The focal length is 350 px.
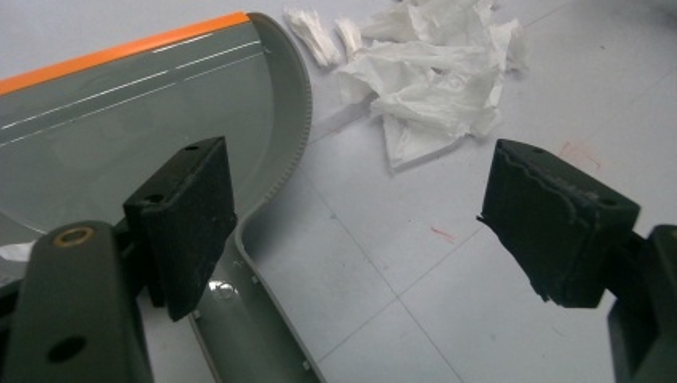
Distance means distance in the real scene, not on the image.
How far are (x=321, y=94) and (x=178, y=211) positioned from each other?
150 millimetres

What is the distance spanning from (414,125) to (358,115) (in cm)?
3.3

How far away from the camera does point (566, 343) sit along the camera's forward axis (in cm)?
16.1

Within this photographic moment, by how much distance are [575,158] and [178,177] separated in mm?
225

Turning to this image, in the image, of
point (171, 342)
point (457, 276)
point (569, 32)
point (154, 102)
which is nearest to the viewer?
point (171, 342)

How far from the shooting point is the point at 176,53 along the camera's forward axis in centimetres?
20.5

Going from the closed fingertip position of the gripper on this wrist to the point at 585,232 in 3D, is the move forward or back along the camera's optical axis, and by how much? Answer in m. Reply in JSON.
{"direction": "back", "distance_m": 0.037}

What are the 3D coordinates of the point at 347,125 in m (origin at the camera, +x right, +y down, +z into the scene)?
(0.005, -0.038, 0.200)

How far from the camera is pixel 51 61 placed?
0.625 ft

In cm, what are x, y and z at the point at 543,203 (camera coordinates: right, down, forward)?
(4.8, 0.3, 8.1)

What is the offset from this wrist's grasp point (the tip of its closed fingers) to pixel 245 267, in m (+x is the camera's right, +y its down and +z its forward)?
(-0.045, 0.037, 0.041)

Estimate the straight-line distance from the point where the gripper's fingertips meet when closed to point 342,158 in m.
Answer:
0.083

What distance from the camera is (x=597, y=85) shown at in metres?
0.242

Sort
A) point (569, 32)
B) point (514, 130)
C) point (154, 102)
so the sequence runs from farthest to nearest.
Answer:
point (569, 32) → point (514, 130) → point (154, 102)

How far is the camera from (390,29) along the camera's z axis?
0.216 meters

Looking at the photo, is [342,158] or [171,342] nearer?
[171,342]

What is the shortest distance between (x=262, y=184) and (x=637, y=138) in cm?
24.1

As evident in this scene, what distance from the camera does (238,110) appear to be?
0.634 ft

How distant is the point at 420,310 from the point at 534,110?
0.153m

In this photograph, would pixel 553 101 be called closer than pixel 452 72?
No

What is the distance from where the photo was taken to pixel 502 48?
21.9 centimetres

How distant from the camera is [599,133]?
0.222 metres

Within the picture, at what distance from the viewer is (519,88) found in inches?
9.07

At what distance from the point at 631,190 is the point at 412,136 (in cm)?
13.7

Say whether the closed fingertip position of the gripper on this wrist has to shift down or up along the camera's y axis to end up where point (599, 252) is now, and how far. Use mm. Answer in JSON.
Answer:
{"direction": "down", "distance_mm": 17}

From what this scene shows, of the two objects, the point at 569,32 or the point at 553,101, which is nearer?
the point at 553,101

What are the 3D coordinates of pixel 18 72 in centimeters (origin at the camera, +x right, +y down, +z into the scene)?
(-17.1, -6.4, 18.4)
